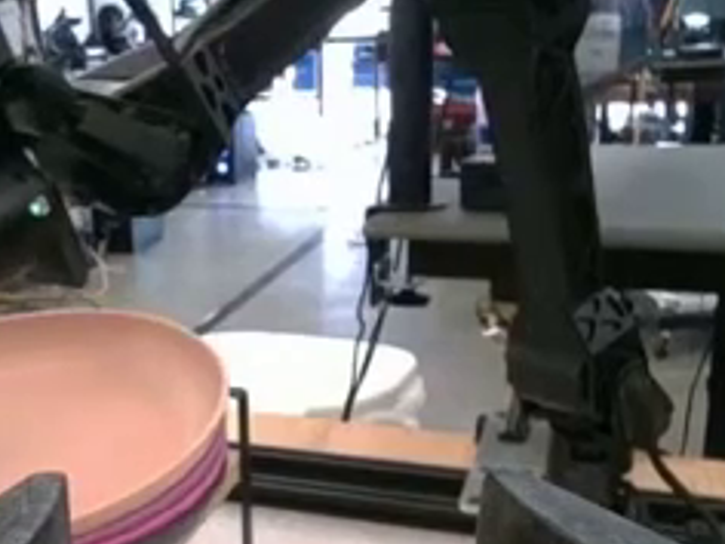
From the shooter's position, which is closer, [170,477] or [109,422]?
[170,477]

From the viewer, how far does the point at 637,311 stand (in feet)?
2.196

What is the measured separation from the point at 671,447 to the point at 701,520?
260 millimetres

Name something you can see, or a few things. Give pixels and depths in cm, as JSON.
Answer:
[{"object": "table", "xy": [680, 198], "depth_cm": 104.1}]

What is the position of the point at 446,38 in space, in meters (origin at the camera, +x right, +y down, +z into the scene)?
(0.042, -0.125, 0.565)

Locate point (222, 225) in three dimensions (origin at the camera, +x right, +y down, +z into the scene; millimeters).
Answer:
(-695, -224, 4859)

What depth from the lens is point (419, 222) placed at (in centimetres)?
104.9

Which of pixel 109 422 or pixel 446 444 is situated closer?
pixel 109 422

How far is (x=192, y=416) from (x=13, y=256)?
0.096 m

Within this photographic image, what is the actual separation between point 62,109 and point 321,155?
15.118 ft

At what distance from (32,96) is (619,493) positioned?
48.3 cm

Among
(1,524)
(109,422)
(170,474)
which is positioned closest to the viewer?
(1,524)

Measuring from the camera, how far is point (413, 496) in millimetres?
726

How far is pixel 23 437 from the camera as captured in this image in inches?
16.22

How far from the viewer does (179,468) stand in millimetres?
346

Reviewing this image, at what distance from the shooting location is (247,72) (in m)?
0.439

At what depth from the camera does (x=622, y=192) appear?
3.479ft

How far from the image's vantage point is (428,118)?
107.0cm
